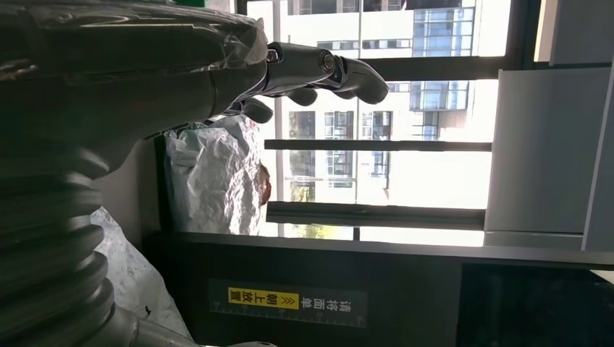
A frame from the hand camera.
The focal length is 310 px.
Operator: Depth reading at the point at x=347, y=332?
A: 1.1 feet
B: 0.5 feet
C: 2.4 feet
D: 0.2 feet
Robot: A
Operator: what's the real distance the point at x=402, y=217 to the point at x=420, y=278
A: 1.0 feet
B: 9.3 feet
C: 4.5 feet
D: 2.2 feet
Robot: C
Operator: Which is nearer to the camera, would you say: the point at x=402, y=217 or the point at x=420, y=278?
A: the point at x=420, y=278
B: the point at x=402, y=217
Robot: A
